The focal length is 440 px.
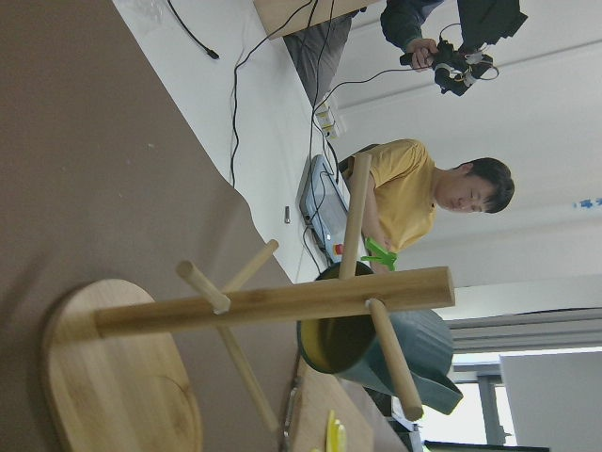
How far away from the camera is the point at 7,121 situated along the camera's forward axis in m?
0.33

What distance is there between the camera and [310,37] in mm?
1314

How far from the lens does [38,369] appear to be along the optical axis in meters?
0.32

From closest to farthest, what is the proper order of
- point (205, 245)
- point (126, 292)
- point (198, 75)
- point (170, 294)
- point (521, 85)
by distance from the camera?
point (126, 292)
point (170, 294)
point (205, 245)
point (198, 75)
point (521, 85)

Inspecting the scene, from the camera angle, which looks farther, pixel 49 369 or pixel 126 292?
pixel 126 292

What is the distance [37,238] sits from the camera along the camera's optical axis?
335mm

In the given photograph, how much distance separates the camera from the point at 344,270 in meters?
0.28

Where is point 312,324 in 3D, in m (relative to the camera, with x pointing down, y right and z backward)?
(0.074, 0.009, -0.337)

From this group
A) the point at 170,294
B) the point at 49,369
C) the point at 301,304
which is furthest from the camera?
the point at 170,294

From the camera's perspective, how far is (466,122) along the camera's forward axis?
8.265 feet

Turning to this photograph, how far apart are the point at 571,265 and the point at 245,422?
261.4 centimetres

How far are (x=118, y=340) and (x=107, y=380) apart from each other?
3.3 cm

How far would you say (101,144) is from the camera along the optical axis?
0.41 m

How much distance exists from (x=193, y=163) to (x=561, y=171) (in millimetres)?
2581

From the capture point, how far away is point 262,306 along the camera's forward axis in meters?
0.30

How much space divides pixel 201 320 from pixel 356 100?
8.028 ft

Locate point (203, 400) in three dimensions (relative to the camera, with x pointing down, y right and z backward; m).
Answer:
(0.188, -0.107, -0.479)

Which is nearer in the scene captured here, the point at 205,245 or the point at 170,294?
the point at 170,294

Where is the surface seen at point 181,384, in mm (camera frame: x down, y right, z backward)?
(156, -120, -437)

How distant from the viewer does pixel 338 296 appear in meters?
0.28

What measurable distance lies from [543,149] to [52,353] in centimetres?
272.8

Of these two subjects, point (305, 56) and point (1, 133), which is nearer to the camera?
point (1, 133)

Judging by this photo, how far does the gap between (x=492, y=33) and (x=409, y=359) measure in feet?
2.93
